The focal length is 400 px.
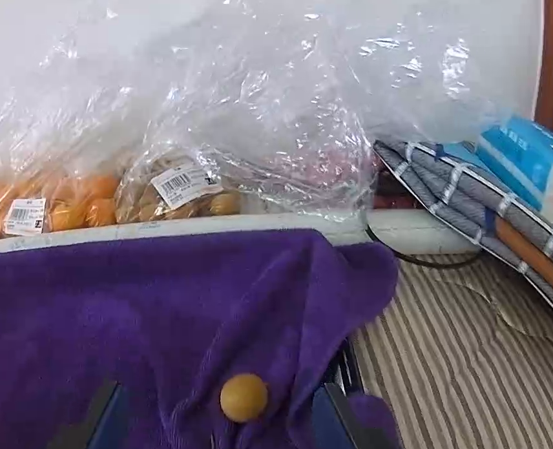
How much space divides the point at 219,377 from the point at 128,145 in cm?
25.0

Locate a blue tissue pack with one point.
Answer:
(546, 172)

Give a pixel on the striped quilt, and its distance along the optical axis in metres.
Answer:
(502, 366), 0.216 metres

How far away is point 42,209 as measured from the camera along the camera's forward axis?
322 millimetres

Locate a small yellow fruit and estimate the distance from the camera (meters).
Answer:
[243,396], 0.177 meters

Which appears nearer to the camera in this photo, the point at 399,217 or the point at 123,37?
the point at 399,217

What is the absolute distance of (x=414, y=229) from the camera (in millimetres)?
297

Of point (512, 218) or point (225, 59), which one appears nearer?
point (512, 218)

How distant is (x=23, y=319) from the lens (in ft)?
0.789

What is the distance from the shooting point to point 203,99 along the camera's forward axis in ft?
1.113

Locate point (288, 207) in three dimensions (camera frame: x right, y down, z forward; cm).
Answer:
(0.9, -1.3, 29.3)

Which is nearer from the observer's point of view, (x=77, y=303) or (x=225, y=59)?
(x=77, y=303)

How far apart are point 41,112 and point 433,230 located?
38.1 centimetres

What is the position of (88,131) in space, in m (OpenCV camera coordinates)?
(-0.180, -0.098, 0.356)

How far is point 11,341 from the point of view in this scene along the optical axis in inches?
8.83

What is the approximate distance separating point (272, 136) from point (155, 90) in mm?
127

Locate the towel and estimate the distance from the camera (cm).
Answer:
(94, 326), 23.6 cm

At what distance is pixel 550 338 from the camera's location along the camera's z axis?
0.766ft

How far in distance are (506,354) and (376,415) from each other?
5.09 inches

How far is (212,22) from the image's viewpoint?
0.331 metres

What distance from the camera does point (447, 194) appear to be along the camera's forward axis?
0.920ft
